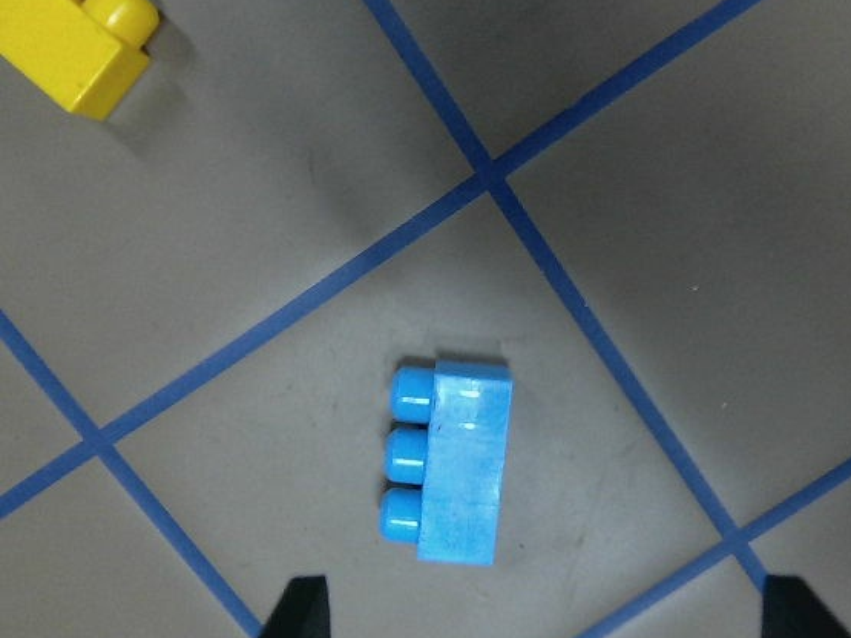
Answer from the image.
lateral correction for the yellow block at pixel 77,43: left
fingertips to the blue block at pixel 454,457 along approach axis: 173 millimetres
TCP lateral offset to the blue block at pixel 454,457: left: 33 millimetres
the yellow block at pixel 77,43 along-axis offset from the gripper tips: 152 millimetres
